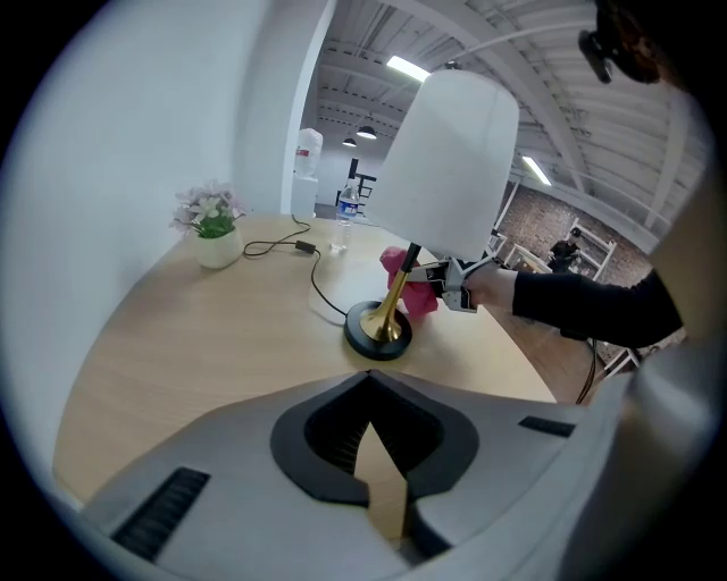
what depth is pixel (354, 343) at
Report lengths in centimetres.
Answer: approximately 28.3 cm
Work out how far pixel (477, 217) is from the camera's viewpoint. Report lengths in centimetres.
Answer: approximately 12.9 cm
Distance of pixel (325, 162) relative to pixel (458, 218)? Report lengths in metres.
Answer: approximately 6.024 m
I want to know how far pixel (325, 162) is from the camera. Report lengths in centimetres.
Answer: approximately 461.2 cm
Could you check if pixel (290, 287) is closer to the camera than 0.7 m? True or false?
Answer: true
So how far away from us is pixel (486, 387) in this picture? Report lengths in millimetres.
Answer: approximately 271 mm
